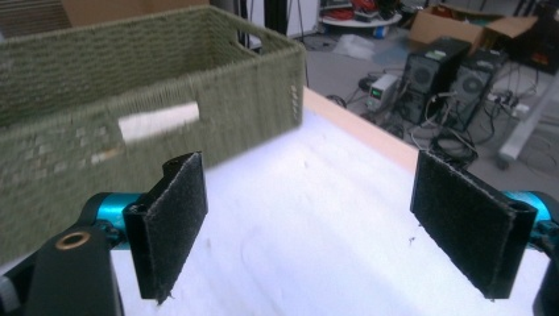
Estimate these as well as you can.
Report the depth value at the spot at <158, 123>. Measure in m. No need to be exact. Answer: about 0.3 metres
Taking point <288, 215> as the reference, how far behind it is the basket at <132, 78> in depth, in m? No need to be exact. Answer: about 0.2 metres
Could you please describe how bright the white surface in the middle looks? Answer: Very bright, nearly washed out
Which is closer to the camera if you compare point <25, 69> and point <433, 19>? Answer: point <25, 69>
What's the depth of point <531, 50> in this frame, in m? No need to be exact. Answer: about 2.1 metres
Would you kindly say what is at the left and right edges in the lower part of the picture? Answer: Those are the two black jaws of the gripper.
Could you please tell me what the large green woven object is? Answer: A basket
